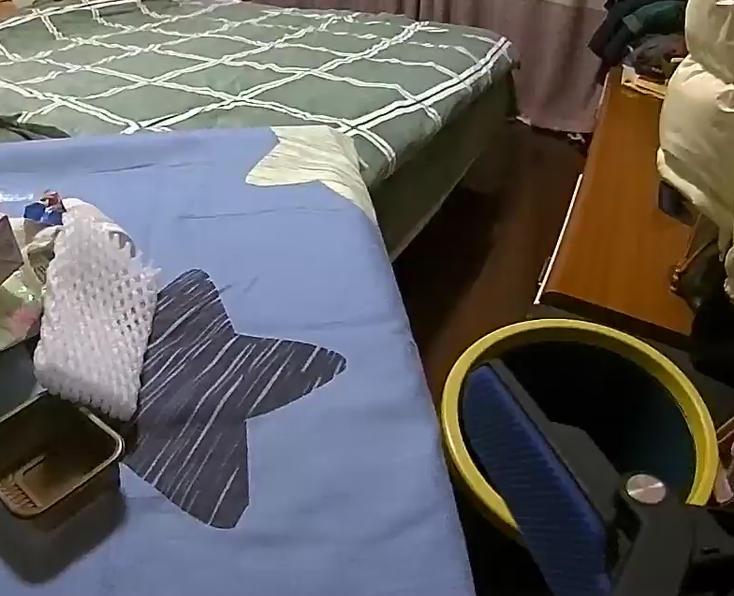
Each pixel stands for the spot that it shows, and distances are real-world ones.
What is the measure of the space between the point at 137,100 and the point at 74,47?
0.840 m

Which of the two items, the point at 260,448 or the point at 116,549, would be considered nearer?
the point at 116,549

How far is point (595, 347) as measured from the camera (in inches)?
19.26

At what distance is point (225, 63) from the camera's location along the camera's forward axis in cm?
159.6

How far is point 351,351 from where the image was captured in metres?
0.377

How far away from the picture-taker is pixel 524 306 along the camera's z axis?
71.15 inches

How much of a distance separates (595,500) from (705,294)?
746 mm

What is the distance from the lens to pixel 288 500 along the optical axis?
282 millimetres

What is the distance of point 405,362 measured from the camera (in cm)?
37.5

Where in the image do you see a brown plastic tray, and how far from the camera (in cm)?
[49,461], 27.2 cm

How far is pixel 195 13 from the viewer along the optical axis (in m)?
2.326

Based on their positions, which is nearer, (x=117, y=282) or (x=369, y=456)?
(x=369, y=456)

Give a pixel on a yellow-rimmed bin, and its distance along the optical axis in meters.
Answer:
[633, 406], 0.480 meters

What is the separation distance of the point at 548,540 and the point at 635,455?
17.83 inches

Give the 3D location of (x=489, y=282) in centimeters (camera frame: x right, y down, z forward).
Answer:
(41.2, -4.4, 190.8)

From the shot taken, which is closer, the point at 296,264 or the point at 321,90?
the point at 296,264

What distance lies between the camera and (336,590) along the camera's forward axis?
245 millimetres

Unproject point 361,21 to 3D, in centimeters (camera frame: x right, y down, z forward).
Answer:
(1.7, -109.4, 213.1)

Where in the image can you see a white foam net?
(95, 316)

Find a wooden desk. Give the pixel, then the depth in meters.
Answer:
(615, 204), 0.983 meters

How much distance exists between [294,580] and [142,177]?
0.431 meters
